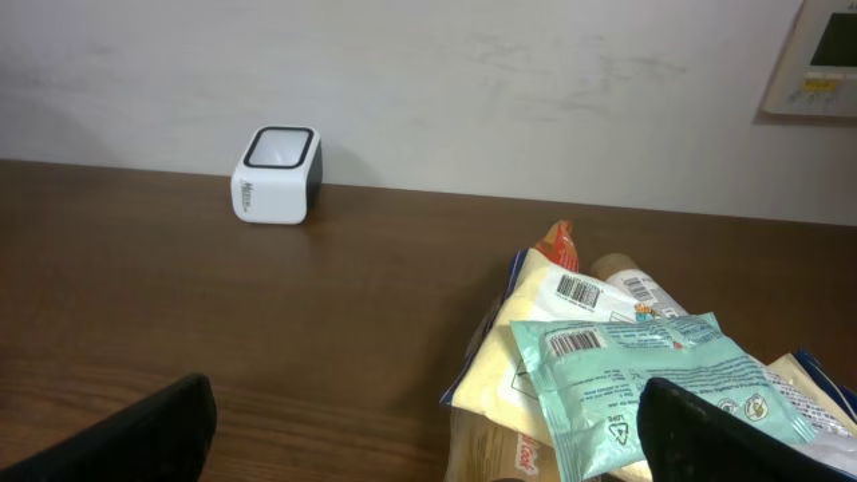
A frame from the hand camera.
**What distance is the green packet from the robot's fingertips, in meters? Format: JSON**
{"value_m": 0.147}

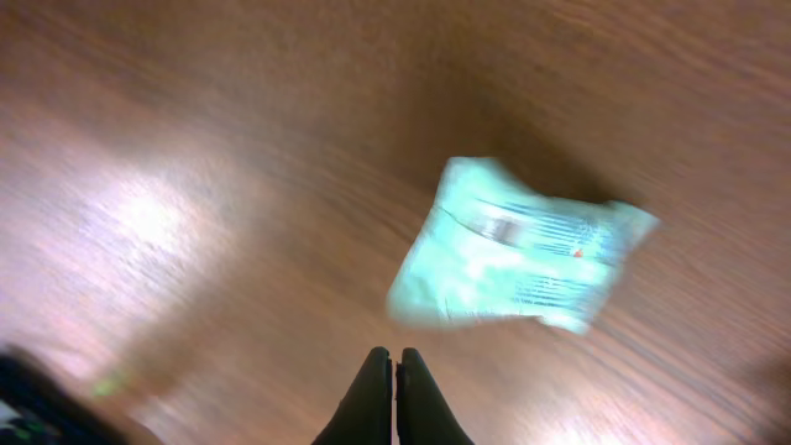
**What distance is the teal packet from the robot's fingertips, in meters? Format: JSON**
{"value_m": 0.161}

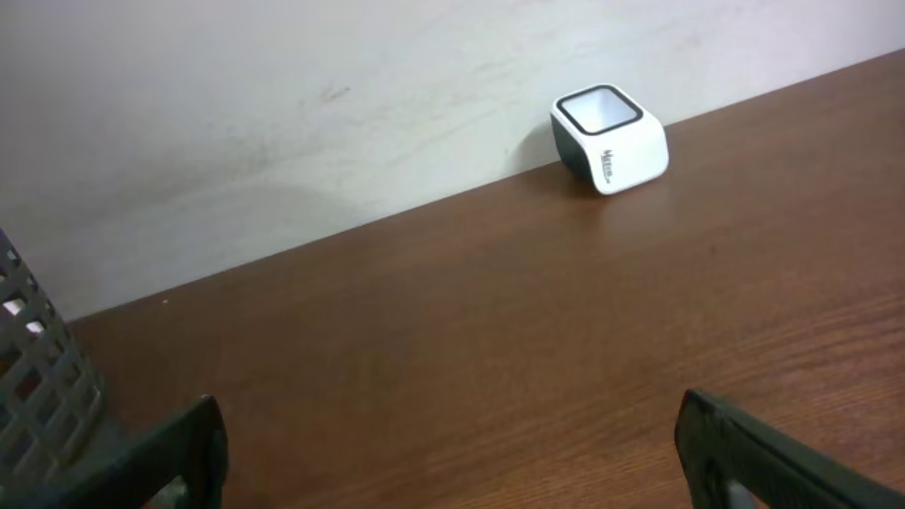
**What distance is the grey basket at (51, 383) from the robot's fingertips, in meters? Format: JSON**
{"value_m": 0.379}

